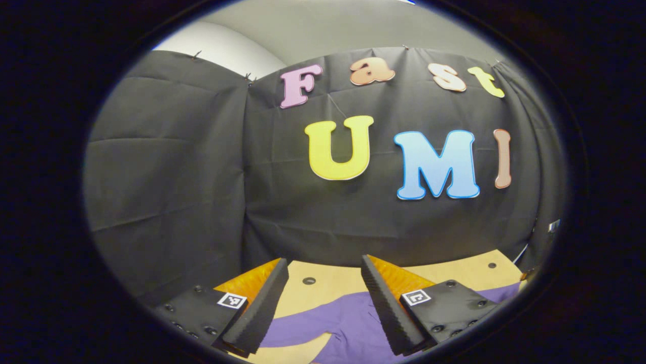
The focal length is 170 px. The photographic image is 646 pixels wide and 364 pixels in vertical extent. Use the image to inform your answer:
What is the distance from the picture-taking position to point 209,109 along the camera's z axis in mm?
811

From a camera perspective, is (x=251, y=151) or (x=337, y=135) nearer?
(x=337, y=135)

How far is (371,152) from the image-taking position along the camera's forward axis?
722 mm

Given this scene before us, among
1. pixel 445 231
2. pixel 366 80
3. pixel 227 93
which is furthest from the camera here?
pixel 227 93

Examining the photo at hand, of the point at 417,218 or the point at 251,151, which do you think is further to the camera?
the point at 251,151

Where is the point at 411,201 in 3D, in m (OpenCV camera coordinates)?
(0.393, 0.096, 0.633)

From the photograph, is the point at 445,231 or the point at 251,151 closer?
the point at 445,231

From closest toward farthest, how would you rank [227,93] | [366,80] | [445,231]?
[445,231] → [366,80] → [227,93]

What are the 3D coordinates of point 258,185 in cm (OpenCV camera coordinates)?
(-44.5, 2.3, 104.4)

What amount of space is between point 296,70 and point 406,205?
1.278 meters

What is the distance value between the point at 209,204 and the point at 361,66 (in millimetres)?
1386

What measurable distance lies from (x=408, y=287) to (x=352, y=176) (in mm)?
699

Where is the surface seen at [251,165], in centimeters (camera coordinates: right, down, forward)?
(-52.4, -13.5, 108.6)

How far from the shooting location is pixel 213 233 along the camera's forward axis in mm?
801

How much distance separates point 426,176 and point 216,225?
47.74 inches

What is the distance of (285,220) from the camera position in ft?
2.997

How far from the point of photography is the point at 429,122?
1.971 ft

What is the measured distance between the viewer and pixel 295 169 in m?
0.908

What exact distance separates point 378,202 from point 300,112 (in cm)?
75.3

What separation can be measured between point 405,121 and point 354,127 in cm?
26.3

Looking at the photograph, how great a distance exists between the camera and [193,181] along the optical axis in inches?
28.59

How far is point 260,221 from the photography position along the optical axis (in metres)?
1.006

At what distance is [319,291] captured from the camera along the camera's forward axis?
1.704 feet
